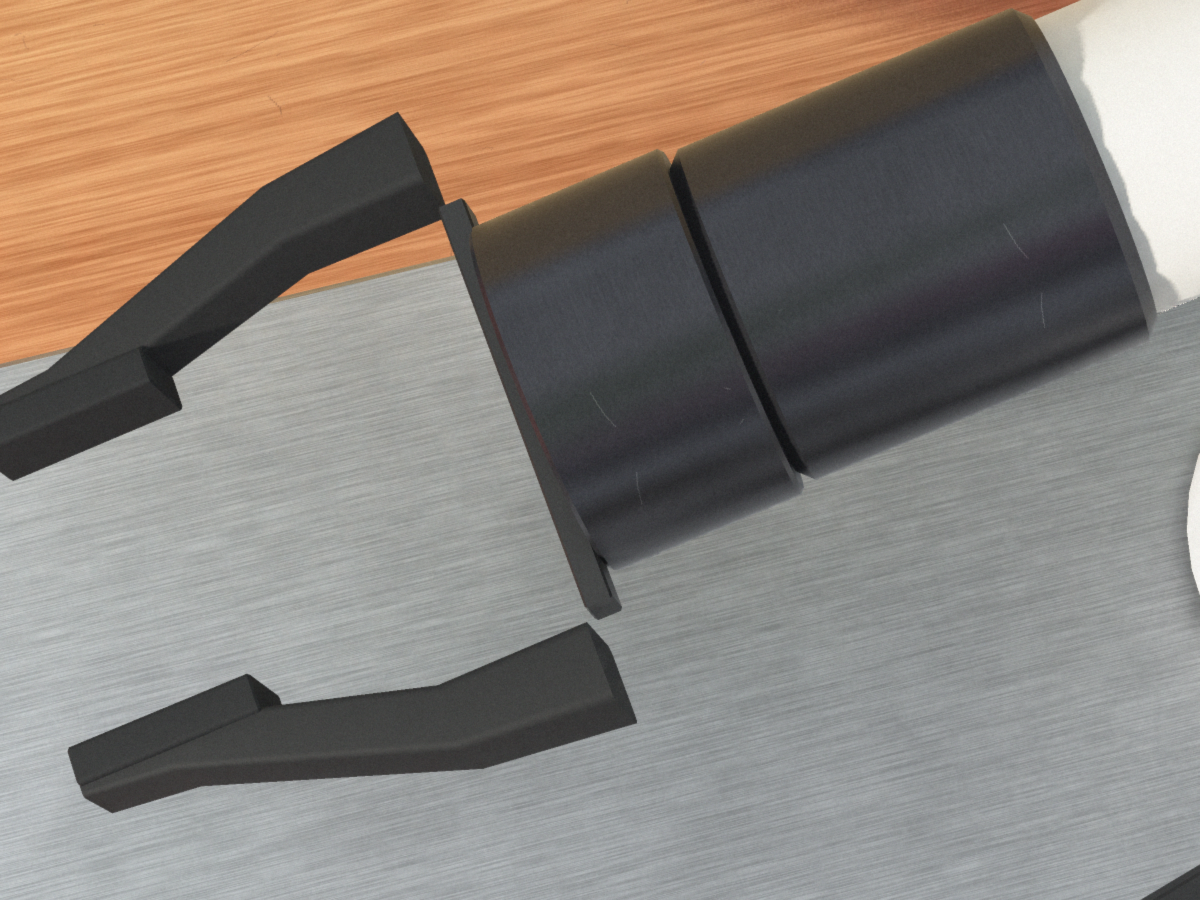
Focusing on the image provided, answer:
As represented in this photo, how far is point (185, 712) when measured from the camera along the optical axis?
69.7cm

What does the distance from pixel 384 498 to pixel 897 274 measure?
19.7cm

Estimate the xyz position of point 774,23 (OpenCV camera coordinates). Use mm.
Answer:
(63, -153, 1250)

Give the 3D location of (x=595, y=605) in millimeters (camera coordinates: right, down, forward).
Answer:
(-1, 31, 692)

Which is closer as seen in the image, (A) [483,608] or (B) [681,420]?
(B) [681,420]

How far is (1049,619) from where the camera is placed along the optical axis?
817 mm

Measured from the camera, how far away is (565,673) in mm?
682

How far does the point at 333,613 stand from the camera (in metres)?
0.817

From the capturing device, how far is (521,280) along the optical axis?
0.681 metres

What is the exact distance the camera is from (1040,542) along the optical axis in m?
0.824

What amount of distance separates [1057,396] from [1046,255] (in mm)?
172

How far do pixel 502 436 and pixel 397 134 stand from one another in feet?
0.419

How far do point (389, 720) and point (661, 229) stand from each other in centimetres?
11.1

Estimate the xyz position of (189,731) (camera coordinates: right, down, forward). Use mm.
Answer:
(-82, 56, 696)

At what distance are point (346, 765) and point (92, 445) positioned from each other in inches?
3.81

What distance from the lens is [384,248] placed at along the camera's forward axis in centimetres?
134.4

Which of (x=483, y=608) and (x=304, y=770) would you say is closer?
(x=304, y=770)

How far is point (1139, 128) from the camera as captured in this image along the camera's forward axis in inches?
26.31

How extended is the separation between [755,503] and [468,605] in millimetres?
139

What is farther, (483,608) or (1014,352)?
(483,608)

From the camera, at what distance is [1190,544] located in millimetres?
817
